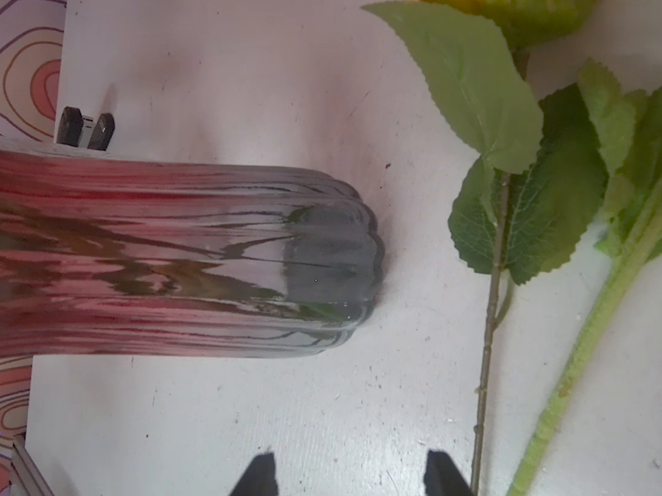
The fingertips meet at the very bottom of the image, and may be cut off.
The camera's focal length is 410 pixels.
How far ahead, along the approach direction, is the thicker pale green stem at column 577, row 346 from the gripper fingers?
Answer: Roughly 7.9 cm.
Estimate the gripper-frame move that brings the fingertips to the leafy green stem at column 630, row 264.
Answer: Right 11.0 cm, then up 0.8 cm, then forward 8.0 cm.
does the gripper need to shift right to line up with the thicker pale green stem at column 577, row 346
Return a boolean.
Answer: True
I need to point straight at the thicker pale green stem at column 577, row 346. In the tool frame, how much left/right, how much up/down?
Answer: Right 9.8 cm, then down 3.0 cm.
